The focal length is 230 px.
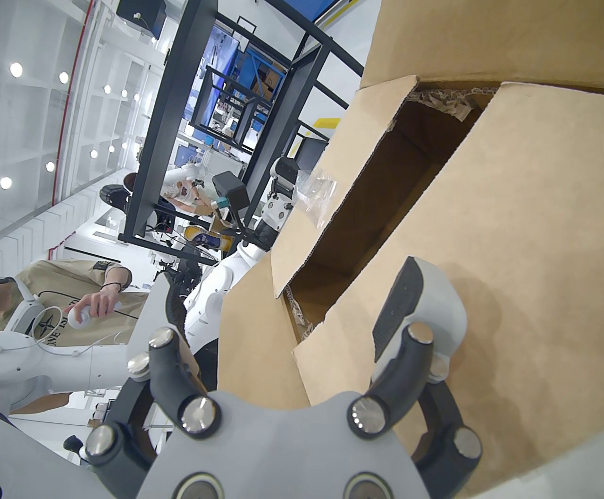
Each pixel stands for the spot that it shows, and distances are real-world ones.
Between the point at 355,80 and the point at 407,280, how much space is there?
231.5 cm

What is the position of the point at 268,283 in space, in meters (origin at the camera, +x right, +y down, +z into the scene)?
(-0.033, 0.043, 0.289)

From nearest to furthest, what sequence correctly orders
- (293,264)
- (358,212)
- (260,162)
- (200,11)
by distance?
1. (293,264)
2. (358,212)
3. (200,11)
4. (260,162)

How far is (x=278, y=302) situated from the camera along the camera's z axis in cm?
26.0

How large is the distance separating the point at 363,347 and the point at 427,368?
82 mm

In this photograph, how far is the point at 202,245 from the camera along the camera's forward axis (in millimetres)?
900

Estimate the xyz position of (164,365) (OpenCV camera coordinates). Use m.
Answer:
(-0.041, 0.036, 0.072)

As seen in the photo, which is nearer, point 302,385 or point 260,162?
point 302,385

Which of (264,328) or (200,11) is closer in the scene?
(264,328)

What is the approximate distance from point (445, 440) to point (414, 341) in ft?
0.093

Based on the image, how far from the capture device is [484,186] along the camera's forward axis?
0.109 metres

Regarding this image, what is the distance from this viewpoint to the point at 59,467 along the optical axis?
0.310 meters

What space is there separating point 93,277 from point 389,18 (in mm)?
1093

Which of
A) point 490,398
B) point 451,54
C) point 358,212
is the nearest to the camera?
point 490,398

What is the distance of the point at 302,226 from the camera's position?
268 mm

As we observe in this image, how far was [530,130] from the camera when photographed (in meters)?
0.097

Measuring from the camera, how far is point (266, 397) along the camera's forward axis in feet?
0.673

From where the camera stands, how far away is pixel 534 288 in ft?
0.272

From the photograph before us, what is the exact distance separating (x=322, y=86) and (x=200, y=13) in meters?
0.533

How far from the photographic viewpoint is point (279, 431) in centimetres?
5.3

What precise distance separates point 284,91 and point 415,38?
2.804ft

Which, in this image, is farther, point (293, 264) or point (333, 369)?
point (293, 264)

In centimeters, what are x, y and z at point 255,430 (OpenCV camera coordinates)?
(-0.9, 4.2, 5.3)
